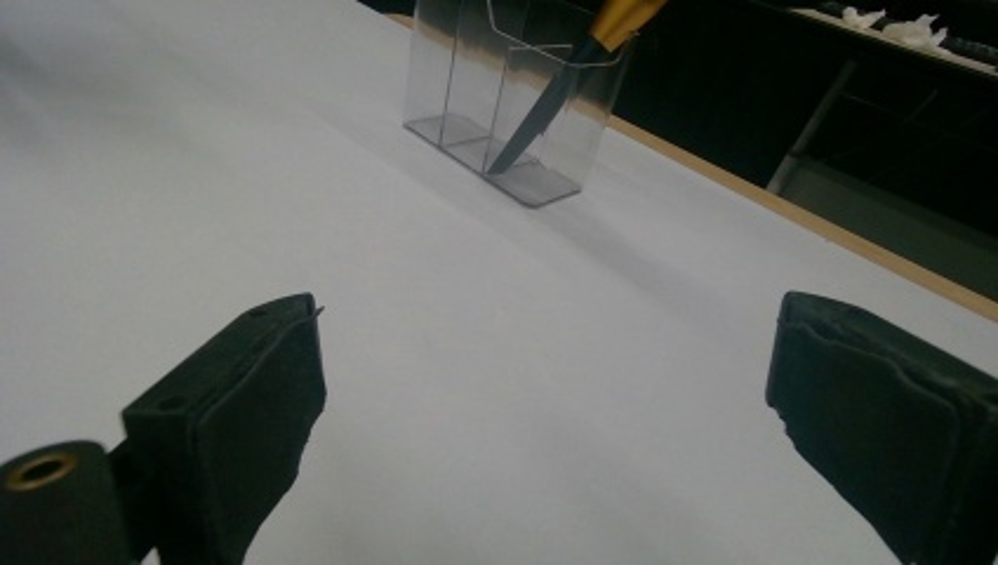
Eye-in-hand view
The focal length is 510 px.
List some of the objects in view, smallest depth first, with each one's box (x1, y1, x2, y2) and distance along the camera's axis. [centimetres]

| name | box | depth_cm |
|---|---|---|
| clear plastic container | [402, 0, 633, 207] | 29.9 |
| crumpled white paper | [883, 14, 949, 54] | 101.9 |

